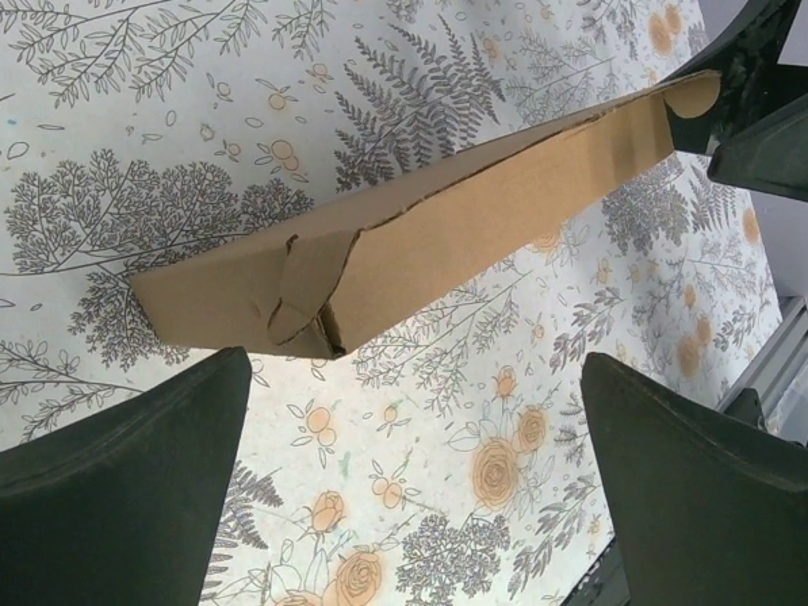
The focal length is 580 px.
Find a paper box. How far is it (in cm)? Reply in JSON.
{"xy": [298, 291], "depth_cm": 12.9}
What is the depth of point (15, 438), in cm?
20.5
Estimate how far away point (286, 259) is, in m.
0.14
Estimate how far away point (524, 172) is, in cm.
18.7
